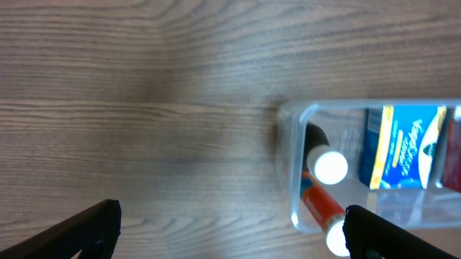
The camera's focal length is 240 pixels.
lateral correction for the container at (416,208): Right.
required lateral move for the white ribbed cap at (327,162): Right.
sensor-to-white ribbed cap at (327,162) distance: 20cm.
gripper advance needed to reach the container at (416,208): 13cm.
